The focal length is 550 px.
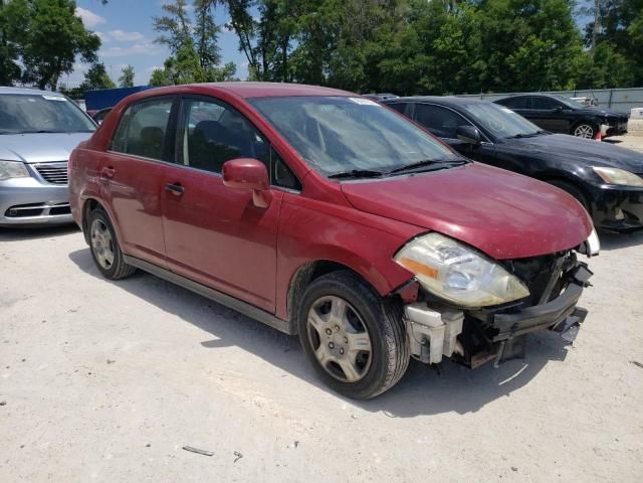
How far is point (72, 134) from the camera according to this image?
7.48 meters

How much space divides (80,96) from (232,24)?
50.6 ft

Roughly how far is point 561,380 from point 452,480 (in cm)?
120

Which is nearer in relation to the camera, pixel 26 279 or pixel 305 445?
pixel 305 445

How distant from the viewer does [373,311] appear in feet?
9.07

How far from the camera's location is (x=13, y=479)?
250cm

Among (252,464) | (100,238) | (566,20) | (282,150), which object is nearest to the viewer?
(252,464)

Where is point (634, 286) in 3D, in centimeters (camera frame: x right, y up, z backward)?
(274, -39, -477)

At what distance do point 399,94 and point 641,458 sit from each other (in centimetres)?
4476

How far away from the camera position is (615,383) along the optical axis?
3254 millimetres

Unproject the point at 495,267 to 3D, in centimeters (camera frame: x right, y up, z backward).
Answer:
(85, -12, -266)

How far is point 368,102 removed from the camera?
4.24 m

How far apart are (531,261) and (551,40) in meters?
39.4

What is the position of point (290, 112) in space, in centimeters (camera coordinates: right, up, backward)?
(-20, 84, -357)

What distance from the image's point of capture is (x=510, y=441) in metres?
2.73

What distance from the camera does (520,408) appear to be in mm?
3008

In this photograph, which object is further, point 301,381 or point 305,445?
point 301,381

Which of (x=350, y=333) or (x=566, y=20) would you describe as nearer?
(x=350, y=333)

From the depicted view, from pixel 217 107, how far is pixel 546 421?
2.80 meters

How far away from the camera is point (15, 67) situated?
46.8 m

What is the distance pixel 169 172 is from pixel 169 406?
67.8 inches

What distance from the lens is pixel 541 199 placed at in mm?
3236

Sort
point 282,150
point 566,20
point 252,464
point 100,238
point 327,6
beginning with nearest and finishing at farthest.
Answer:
1. point 252,464
2. point 282,150
3. point 100,238
4. point 566,20
5. point 327,6
